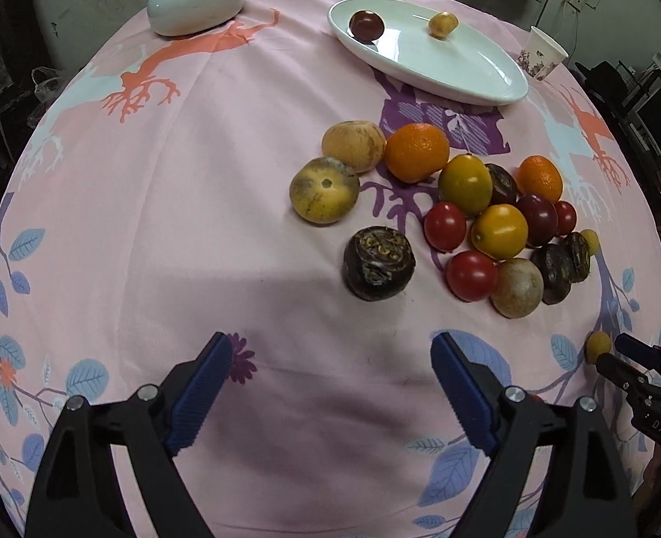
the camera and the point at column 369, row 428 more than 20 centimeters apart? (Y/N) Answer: N
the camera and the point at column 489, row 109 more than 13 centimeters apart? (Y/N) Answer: Y
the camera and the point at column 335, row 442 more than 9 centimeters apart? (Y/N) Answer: Y
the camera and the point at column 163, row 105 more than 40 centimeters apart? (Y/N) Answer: N
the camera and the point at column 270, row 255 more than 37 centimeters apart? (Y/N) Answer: N
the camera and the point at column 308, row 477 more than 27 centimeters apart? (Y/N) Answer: N
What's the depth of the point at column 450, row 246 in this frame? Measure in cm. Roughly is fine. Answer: 17 centimeters
